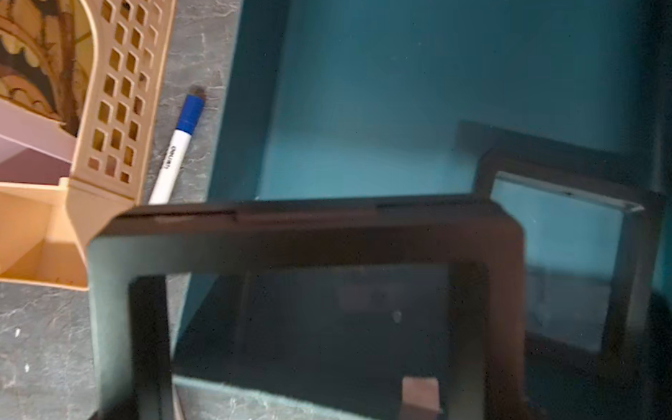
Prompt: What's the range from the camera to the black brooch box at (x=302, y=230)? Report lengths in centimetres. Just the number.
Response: 7.5

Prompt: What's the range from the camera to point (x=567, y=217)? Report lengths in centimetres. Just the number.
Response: 21.9

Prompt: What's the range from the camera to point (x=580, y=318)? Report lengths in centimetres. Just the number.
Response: 21.5

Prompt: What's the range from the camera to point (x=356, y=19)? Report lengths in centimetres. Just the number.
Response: 23.9

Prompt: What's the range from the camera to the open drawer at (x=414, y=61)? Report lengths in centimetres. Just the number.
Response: 23.4

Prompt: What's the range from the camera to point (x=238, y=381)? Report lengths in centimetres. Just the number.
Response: 18.0

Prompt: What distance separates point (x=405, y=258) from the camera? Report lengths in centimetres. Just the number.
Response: 7.7

